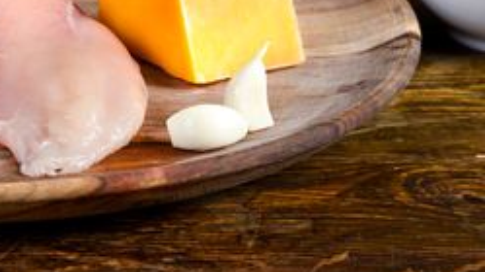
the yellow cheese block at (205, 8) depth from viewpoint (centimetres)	116.2
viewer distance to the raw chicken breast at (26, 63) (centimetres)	111.6
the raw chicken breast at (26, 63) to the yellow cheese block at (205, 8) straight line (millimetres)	103
